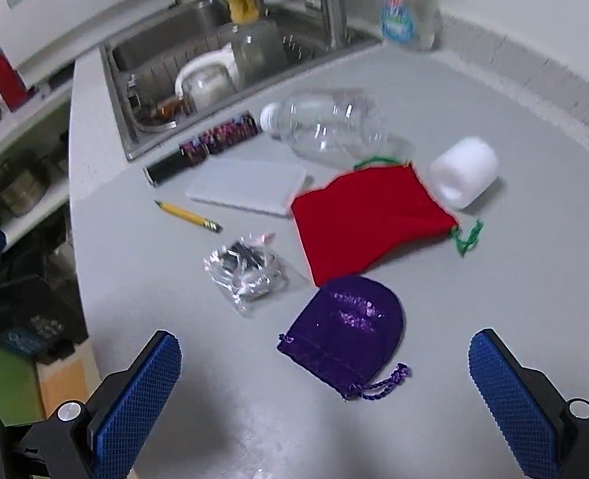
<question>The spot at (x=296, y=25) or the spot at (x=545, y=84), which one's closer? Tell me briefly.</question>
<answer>The spot at (x=545, y=84).</answer>
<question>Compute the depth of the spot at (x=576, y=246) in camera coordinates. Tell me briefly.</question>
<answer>Roughly 21.1 centimetres from the viewpoint.</answer>
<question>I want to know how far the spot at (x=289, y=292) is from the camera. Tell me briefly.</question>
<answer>24.2 centimetres from the camera.</answer>
